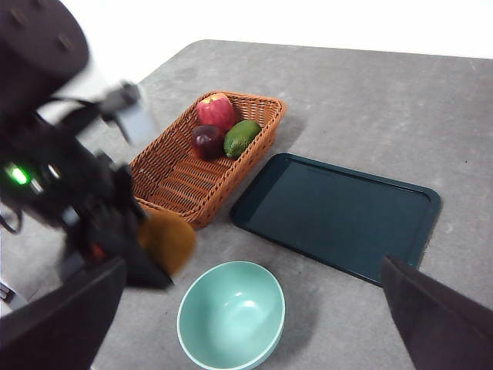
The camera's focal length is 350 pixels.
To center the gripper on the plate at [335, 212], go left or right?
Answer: Right.
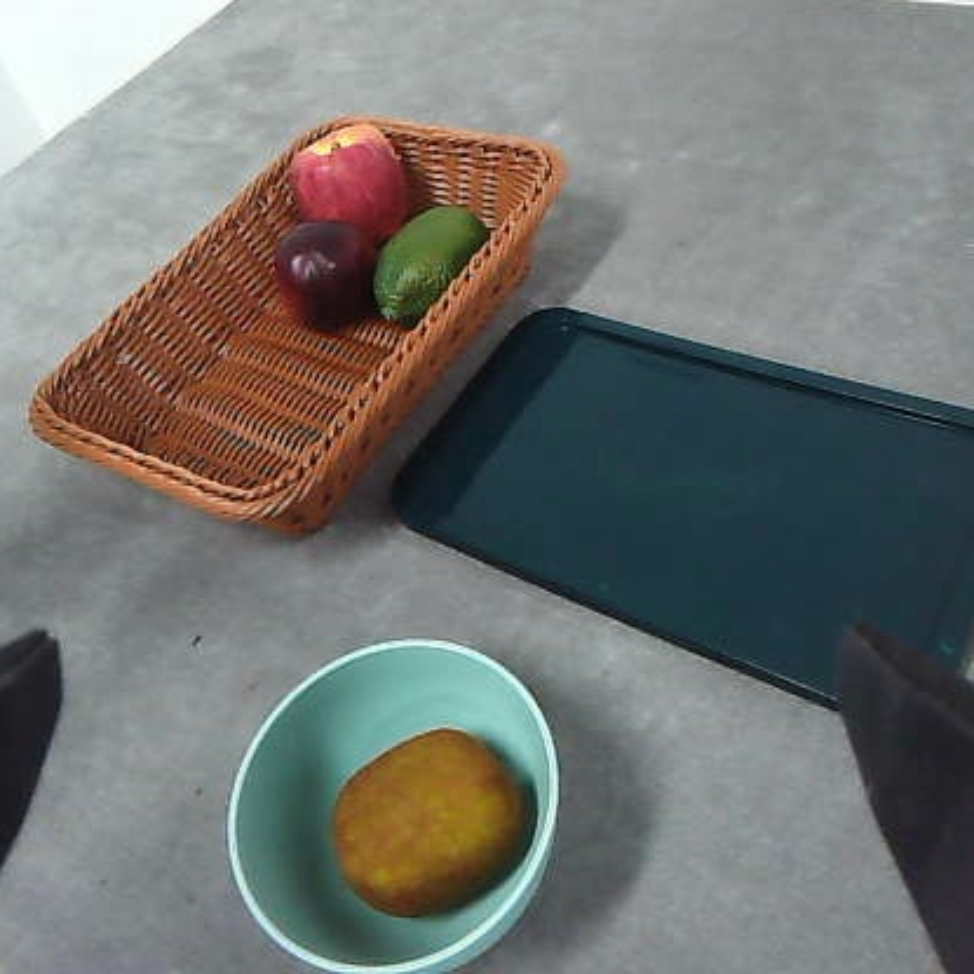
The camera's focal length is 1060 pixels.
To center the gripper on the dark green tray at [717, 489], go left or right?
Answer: Right.
